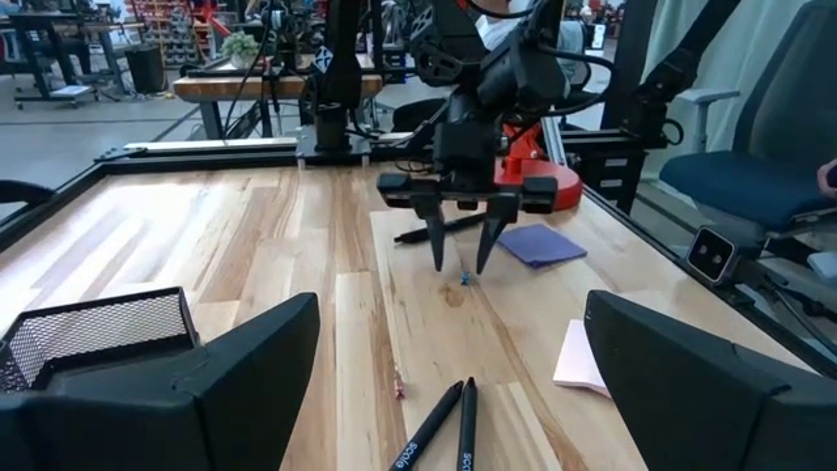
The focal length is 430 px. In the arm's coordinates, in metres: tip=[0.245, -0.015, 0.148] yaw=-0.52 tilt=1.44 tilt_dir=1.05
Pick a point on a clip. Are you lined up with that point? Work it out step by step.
Clip: at (464, 276)
Where the gripper would land, going straight down: below the image
Gap right in the image ≈ 0.033 m
Gap up in the image ≈ 0.280 m
Image right, in the arm's axes = (cos(yaw), sin(yaw)) = (cos(-0.52), sin(-0.52)) = (0.868, -0.497)
Image up, in the arm's axes = (-sin(yaw), cos(yaw)) = (0.497, 0.868)
Move = gap right × image right + gap up × image up = 0.033 × (0.868, -0.497) + 0.280 × (0.497, 0.868) = (0.168, 0.227) m
Goal = tip + move = (0.245, -0.015) + (0.168, 0.227) = (0.413, 0.212) m
Length of the move = √(0.168² + 0.227²) = 0.282 m
Lined up (within 0.02 m)? 0.282 ≥ 0.02, so no
